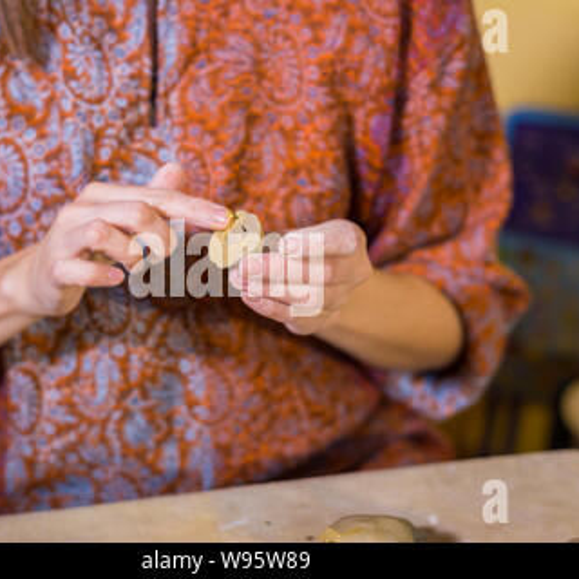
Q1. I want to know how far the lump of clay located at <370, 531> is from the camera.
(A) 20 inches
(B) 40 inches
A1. (B) 40 inches

